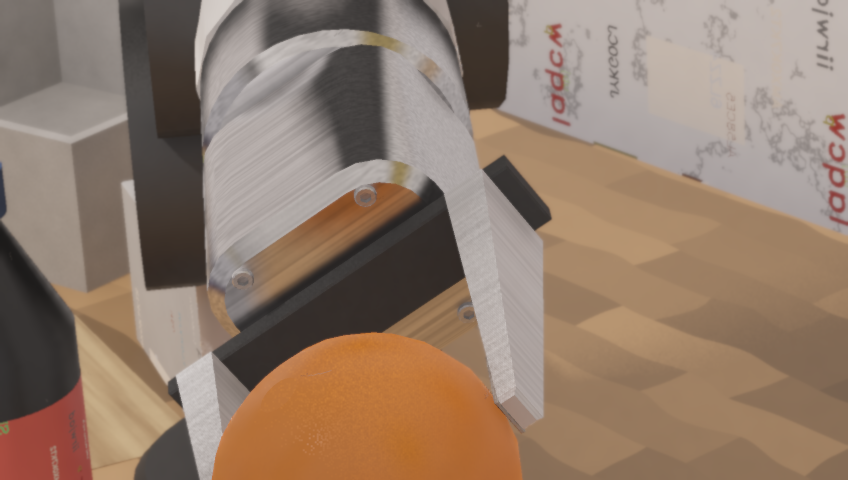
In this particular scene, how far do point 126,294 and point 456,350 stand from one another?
0.467ft

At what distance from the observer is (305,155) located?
0.655 metres

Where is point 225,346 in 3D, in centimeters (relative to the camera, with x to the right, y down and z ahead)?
(-4.5, 2.4, 65.3)

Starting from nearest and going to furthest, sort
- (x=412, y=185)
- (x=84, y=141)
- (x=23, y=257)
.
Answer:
(x=412, y=185) < (x=23, y=257) < (x=84, y=141)

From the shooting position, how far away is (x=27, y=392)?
790 millimetres

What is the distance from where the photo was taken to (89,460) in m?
0.823

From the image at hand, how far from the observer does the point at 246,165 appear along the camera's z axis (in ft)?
2.200

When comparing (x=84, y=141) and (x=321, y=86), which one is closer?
(x=321, y=86)

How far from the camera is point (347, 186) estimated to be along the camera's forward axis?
63.8 centimetres

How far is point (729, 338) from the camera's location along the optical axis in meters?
1.040

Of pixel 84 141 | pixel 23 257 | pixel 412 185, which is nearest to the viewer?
pixel 412 185

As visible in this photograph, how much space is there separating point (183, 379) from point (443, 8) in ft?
0.462

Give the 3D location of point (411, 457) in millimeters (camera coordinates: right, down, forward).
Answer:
(-2, 41, 551)

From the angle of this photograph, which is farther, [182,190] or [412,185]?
[182,190]

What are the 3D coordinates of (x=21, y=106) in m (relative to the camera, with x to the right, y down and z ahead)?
(-0.182, -0.060, 1.311)

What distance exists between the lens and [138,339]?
1.065m

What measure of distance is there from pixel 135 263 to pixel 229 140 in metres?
0.365

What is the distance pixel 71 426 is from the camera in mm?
807

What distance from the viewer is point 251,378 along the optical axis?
653 millimetres

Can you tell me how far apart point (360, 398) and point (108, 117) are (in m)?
0.750

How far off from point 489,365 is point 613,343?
1.518 ft

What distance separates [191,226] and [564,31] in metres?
0.499

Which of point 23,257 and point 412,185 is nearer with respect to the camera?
point 412,185
